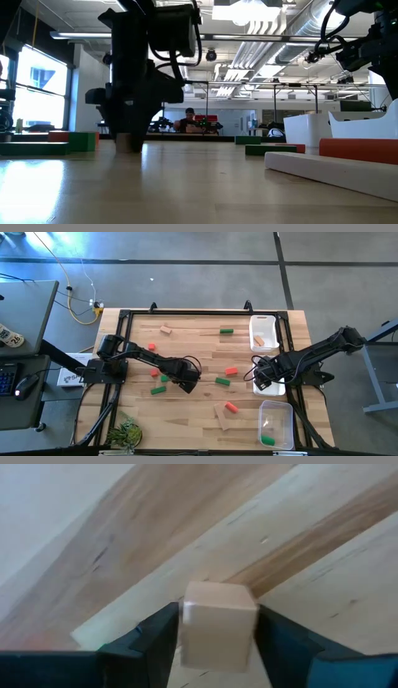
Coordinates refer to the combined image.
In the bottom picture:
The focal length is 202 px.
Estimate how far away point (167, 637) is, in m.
0.08
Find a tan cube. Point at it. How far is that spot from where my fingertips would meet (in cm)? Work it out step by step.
Where the fingertips would meet: pixel (219, 613), depth ≈ 11.0 cm
Tan cube: pixel (219, 625), depth ≈ 8.4 cm
Ahead = object depth - fingertip depth = 8.4 - 11.0 = -2.6 cm
Right of the fingertips ≈ -0.2 cm
Down from the fingertips ≈ 0.1 cm
Straight-line distance = √(ahead² + right² + down²) = √((-2.6)² + (-0.2)² + 0.1²) = 2.6 cm
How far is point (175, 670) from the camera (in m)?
0.13
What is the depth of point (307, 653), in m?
0.06
